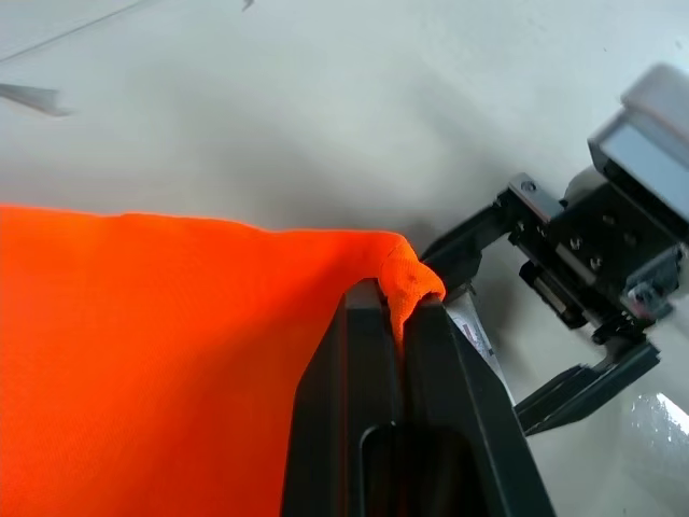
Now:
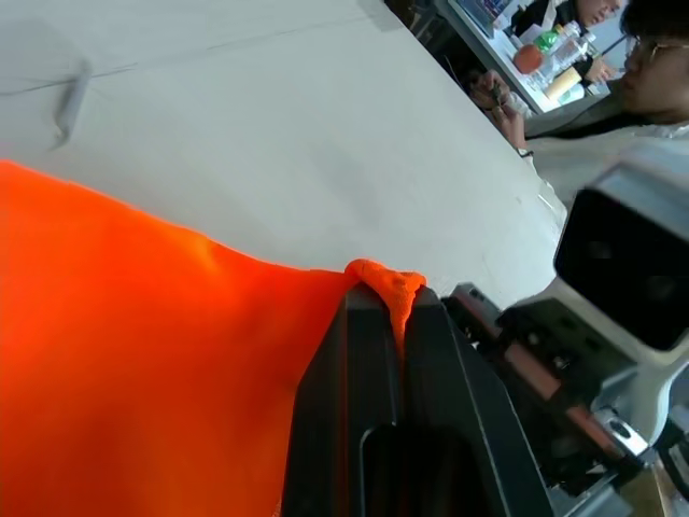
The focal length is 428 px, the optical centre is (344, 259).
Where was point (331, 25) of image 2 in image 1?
out of view
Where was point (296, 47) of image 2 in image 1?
out of view
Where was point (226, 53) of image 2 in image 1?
out of view
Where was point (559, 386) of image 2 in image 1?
moved
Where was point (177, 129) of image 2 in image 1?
out of view
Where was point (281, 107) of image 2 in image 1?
out of view
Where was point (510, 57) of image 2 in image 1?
out of view
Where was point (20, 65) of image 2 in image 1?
out of view
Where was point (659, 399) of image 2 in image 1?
out of view
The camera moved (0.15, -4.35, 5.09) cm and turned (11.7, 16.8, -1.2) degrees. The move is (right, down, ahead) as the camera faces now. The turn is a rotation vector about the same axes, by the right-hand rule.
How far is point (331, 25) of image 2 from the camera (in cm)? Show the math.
Same point in image 1: out of view, so can't triangulate
Estimated depth ≈ 40.7 cm
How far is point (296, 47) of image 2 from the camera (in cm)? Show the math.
Same point in image 1: out of view, so can't triangulate
Estimated depth ≈ 33.9 cm
